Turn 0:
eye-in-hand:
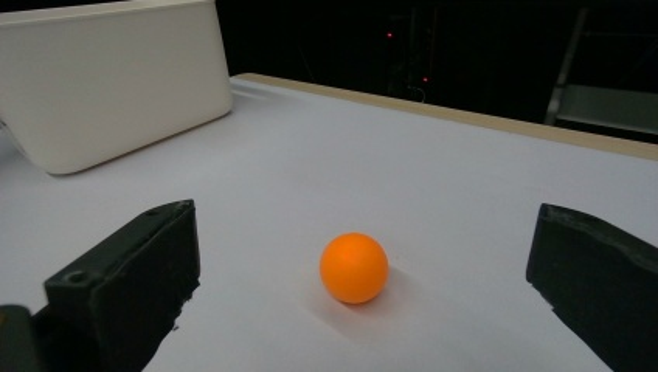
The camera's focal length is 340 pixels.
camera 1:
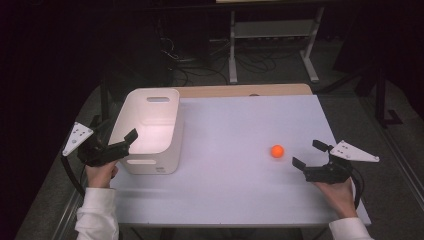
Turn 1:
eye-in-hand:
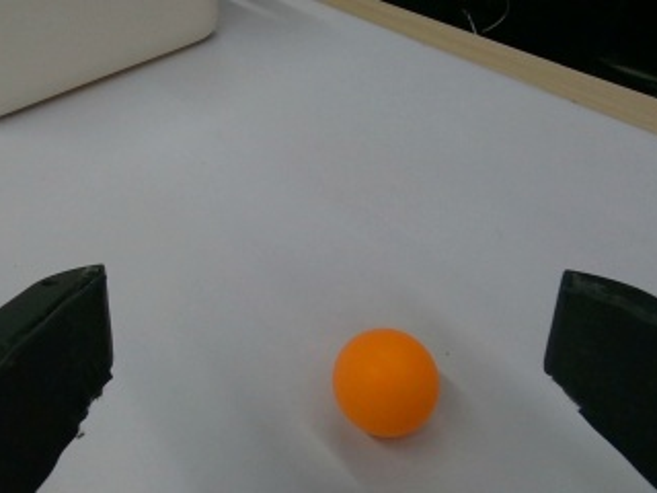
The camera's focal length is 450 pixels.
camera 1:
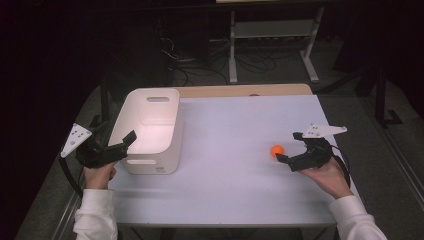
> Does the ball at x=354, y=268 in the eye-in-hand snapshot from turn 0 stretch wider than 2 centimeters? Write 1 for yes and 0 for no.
1
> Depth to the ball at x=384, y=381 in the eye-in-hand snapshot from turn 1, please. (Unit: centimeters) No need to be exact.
16
